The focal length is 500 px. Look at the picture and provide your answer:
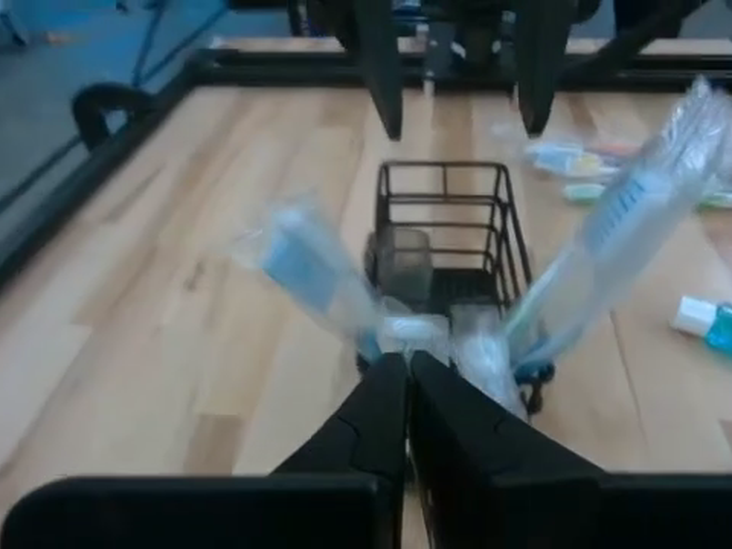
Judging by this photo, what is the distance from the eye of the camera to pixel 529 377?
0.597 feet

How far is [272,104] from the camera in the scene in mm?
602

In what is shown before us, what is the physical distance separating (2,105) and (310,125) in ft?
10.232

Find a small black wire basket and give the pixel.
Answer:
[444, 229]

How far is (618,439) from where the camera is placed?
26.8cm

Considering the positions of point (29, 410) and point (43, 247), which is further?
point (43, 247)

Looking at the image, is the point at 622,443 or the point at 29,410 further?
the point at 29,410

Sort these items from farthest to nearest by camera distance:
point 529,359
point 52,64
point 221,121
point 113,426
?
point 52,64
point 221,121
point 113,426
point 529,359

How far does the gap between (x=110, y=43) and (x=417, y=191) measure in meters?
3.923

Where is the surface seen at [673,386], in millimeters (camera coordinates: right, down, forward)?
(182, 66, 291)

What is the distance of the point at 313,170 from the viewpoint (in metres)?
0.488

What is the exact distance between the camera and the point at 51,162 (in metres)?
2.300

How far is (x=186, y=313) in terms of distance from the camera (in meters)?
0.352

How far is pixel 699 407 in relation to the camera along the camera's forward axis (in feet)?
0.918

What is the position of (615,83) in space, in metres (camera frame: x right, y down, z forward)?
(0.296, -0.227, 0.585)

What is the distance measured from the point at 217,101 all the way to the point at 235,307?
1.204 feet

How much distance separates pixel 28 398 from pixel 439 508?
1.048 feet

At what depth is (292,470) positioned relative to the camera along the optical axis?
57 mm
